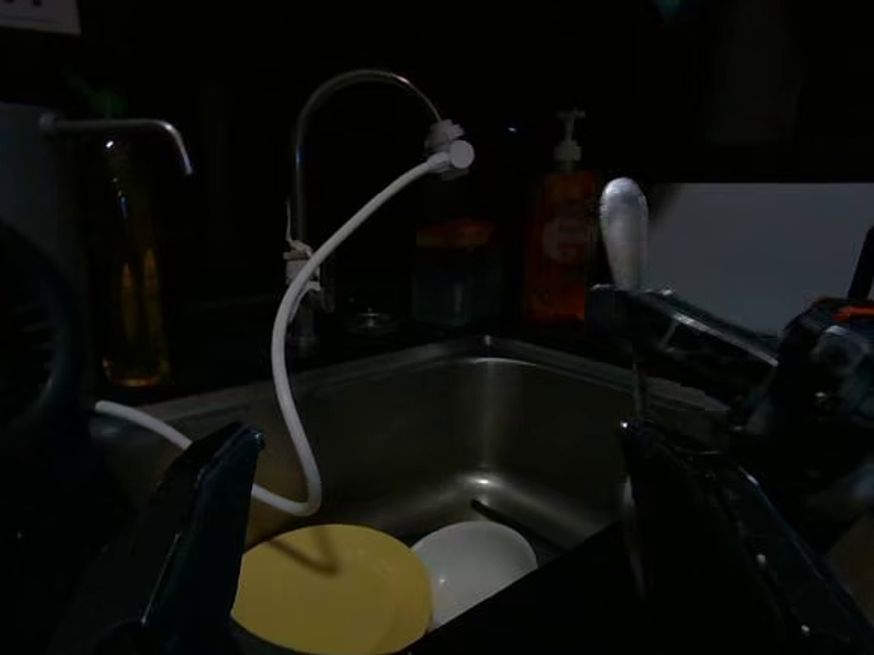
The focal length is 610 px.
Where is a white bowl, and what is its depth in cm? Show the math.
Pixel: (474, 557)
Endpoints: (430, 583), (517, 531)
Size in pixels = sqrt((517 - 430)**2 + (583 - 531)**2) = 101 px
Physical size ~ 9.9 cm
Distance = focal length * physical size / size in pixels = 610 * 9.9 / 101 = 59.8 cm
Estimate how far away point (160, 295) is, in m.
0.574
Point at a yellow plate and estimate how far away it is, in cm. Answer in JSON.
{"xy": [331, 589], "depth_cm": 58.8}
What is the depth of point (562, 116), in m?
0.753
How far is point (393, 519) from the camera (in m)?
0.723
